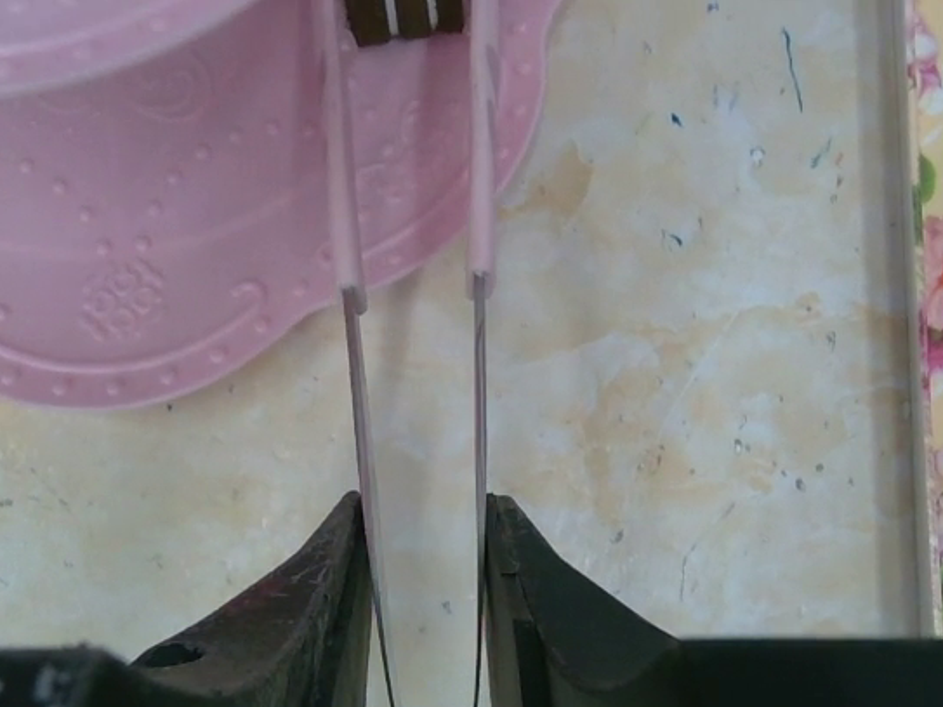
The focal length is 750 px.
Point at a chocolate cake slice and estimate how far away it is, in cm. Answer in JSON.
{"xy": [415, 16], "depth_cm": 19.8}
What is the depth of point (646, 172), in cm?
21.1
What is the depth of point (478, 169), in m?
0.199
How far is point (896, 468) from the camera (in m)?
0.214
